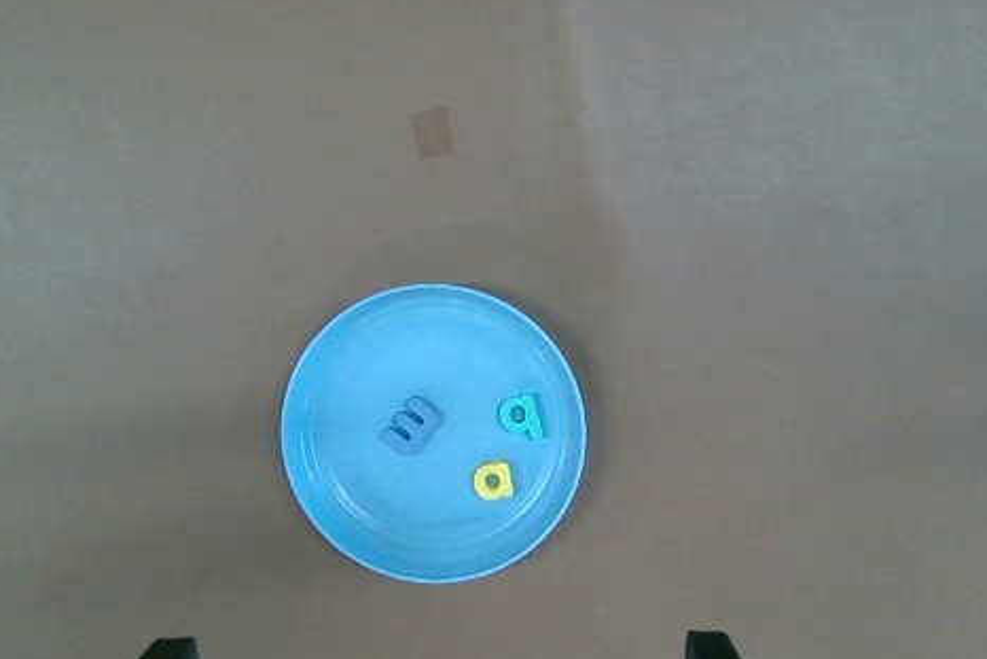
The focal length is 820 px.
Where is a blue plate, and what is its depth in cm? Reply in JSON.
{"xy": [433, 431], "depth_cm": 55.1}
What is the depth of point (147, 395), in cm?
56.0
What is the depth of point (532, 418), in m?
0.54
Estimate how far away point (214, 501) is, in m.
0.57
